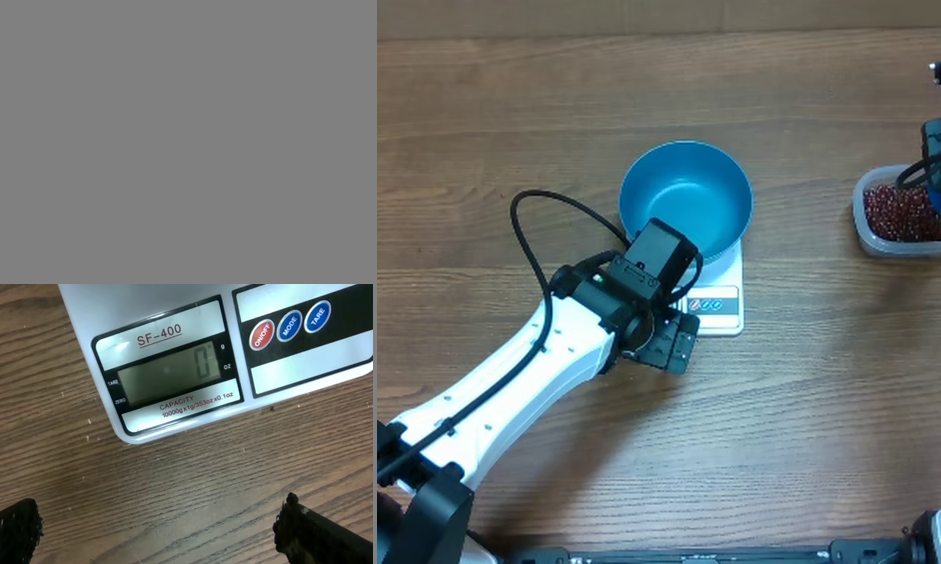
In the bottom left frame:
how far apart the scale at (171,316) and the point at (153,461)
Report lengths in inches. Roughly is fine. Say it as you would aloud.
three inches
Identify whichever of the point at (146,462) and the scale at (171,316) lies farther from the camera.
the point at (146,462)
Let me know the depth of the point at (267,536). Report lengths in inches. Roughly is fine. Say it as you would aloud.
seven inches
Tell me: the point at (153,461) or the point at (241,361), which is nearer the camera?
the point at (241,361)
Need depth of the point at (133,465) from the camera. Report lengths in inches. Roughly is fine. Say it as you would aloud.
six inches
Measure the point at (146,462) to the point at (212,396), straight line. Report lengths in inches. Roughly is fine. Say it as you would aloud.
two inches
